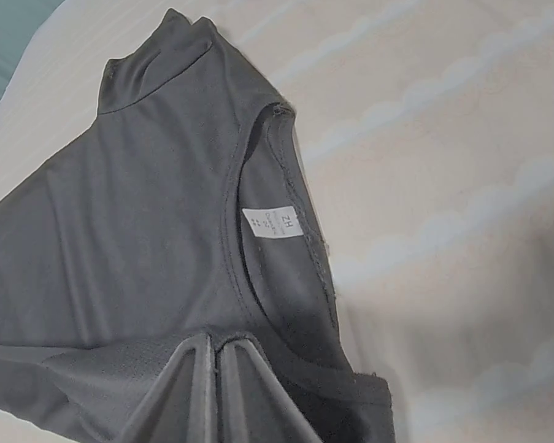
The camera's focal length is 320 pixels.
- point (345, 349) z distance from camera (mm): 159
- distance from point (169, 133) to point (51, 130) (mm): 310
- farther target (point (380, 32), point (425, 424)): point (380, 32)
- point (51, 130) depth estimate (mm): 412
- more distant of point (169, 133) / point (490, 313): point (169, 133)
